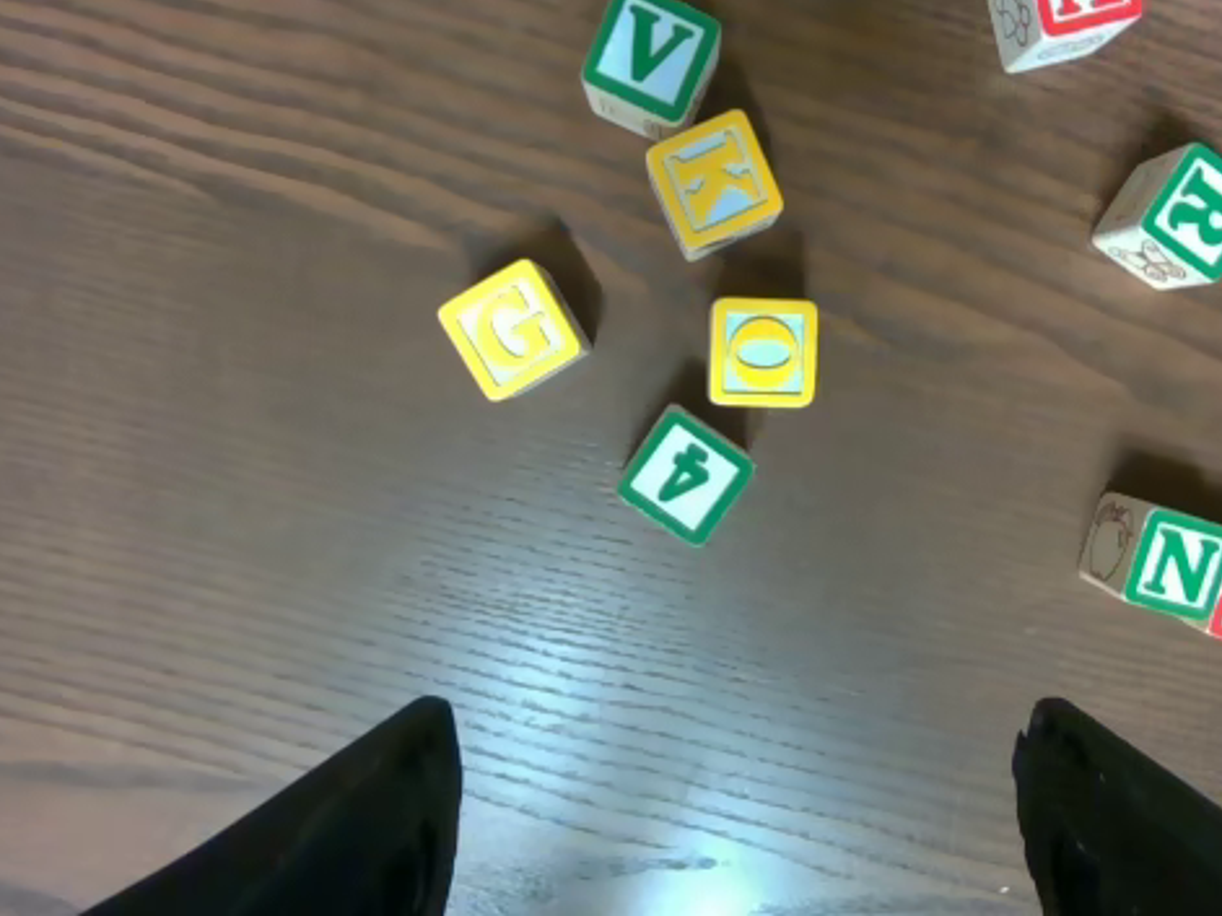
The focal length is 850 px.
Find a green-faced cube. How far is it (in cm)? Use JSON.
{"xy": [655, 55], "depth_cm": 22.7}
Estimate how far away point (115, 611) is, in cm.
26.4
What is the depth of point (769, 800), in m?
0.284
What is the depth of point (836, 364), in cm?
26.9
